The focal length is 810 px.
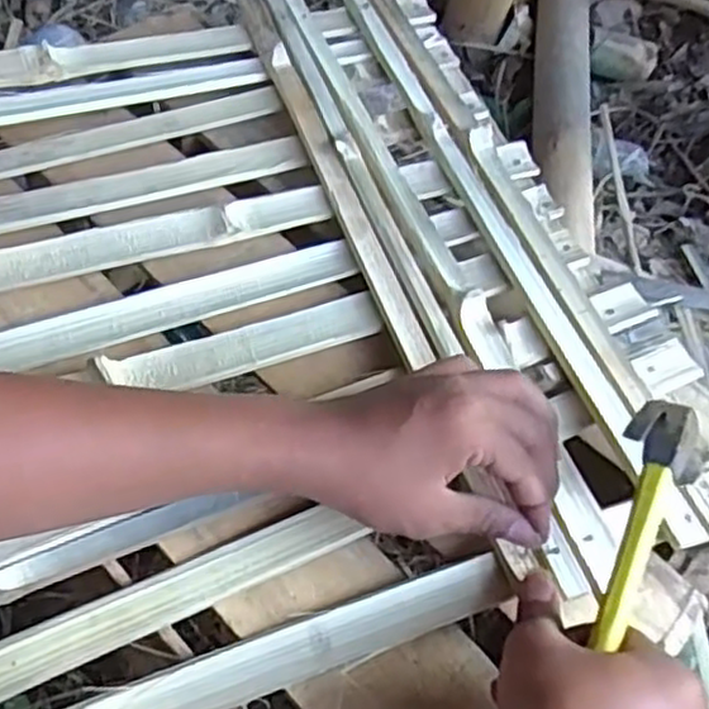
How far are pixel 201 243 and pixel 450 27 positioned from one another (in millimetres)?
790

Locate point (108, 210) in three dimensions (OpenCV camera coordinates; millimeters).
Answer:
(-173, -101, 544)

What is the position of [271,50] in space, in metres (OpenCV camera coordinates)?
(-0.066, -0.243, 0.621)

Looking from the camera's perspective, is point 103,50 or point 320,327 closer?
point 320,327

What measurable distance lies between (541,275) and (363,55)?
0.810ft

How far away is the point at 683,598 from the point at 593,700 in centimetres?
17.4

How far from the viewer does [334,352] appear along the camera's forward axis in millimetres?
525

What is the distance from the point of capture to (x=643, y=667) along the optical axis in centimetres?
38.0

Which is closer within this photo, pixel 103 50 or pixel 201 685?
pixel 201 685

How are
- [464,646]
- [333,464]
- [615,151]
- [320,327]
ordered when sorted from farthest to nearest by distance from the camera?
[615,151], [320,327], [464,646], [333,464]

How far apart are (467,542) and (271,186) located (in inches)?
10.93

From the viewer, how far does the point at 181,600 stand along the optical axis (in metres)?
0.44

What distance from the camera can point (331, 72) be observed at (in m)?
0.64

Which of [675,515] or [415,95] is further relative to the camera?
[415,95]

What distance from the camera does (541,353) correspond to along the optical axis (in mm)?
535

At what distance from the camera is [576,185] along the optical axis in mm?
1038

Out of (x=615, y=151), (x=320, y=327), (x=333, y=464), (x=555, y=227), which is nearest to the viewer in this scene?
(x=333, y=464)

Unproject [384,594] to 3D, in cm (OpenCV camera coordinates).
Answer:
(1.4, 12.7, 45.1)

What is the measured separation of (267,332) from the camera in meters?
0.52

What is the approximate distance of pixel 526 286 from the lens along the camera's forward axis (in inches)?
22.09

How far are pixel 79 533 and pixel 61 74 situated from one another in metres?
0.35

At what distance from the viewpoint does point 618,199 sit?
3.557 ft

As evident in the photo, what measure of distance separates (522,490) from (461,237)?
0.21 metres
